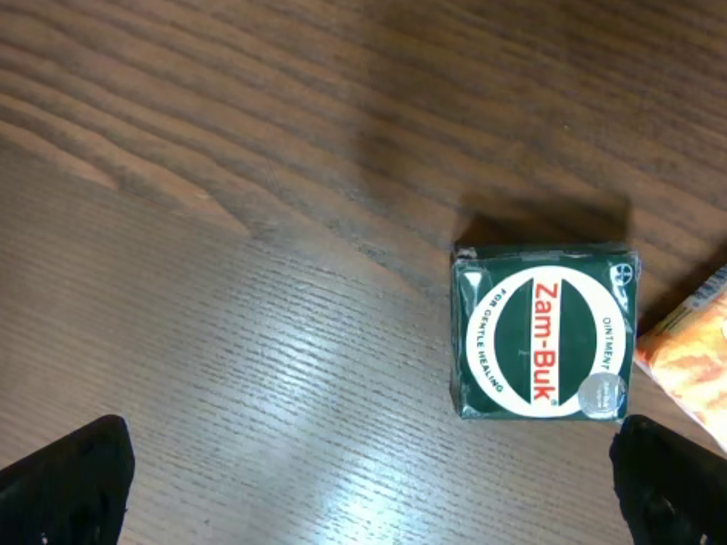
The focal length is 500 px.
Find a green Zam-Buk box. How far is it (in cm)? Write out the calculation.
Pixel: (542, 298)
Opposite edges: (452, 330), (633, 332)
Apparent size = √((633 − 452)² + (332 − 330)²) = 181 px
Actual size ≈ 6.2 cm
Depth = focal length × actual size / apparent size = 500 × 6.2 / 181 = 17.1 cm
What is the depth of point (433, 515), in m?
0.221
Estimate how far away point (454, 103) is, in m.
0.188
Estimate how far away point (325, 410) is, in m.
0.217
